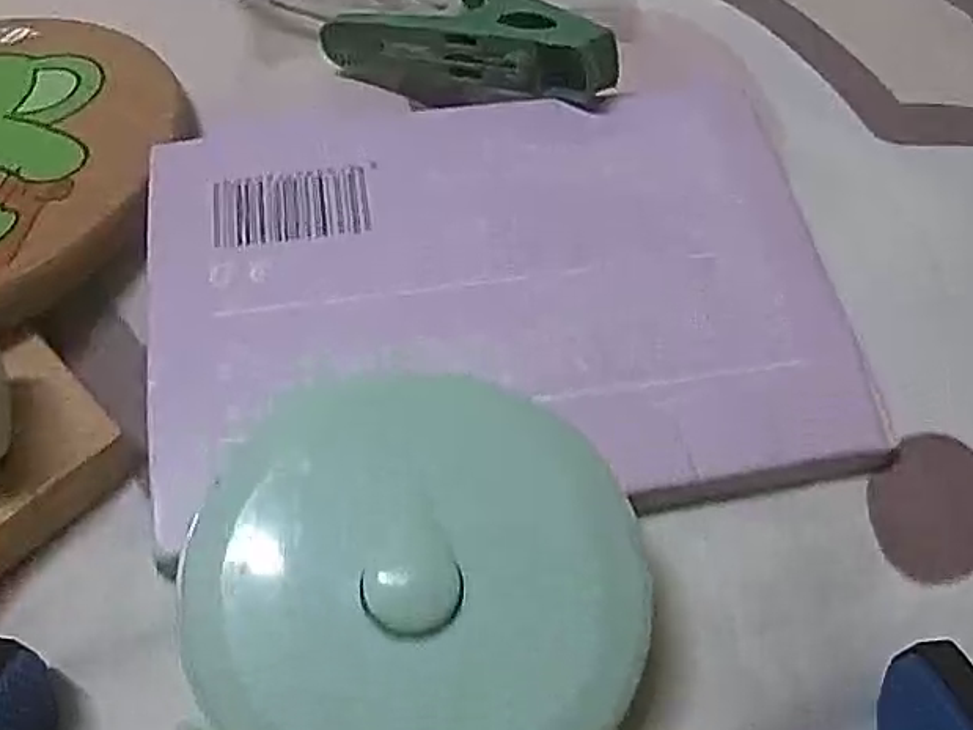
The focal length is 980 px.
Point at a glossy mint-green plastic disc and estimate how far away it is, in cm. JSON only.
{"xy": [415, 565], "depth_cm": 9.5}
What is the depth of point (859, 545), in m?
0.110
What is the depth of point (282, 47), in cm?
17.0
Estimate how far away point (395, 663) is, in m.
0.091
